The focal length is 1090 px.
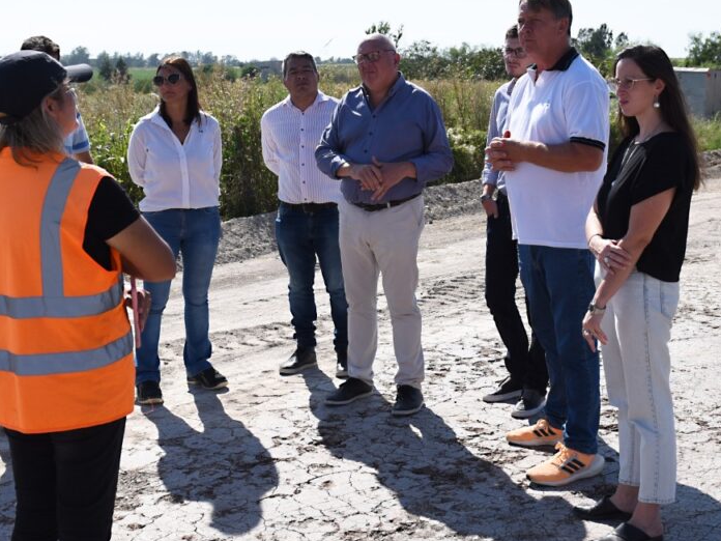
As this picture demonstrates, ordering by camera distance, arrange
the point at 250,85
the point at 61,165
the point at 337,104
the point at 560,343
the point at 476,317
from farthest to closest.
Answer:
the point at 250,85, the point at 476,317, the point at 337,104, the point at 560,343, the point at 61,165

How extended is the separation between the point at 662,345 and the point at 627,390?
0.24 meters

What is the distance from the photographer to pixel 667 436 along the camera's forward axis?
169 inches

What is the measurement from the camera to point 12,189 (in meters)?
2.99

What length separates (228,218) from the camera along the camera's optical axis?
12.1 metres

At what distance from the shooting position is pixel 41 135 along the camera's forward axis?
3.00 metres

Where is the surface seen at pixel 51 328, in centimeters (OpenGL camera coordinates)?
(-88, -16, -306)

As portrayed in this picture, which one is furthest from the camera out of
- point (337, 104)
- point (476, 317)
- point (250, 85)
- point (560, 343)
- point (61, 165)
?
point (250, 85)

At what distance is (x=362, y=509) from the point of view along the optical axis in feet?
15.3

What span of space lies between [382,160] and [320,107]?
1.19 metres

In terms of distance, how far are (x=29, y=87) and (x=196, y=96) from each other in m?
3.44

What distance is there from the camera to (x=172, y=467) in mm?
5119

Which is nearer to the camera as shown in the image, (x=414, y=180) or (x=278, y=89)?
(x=414, y=180)

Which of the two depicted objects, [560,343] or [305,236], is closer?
[560,343]

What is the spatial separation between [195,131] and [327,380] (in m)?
1.70

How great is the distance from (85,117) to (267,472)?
8.96 meters

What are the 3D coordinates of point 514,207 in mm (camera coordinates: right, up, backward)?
(720, 295, -5175)

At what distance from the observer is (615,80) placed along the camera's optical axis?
171 inches

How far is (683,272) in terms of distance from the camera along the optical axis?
31.4 feet

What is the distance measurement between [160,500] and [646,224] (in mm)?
2351

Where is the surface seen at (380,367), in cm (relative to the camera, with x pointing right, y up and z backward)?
(12, -60, -680)

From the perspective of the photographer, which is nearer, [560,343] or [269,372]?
[560,343]

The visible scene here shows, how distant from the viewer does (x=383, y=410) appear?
601cm
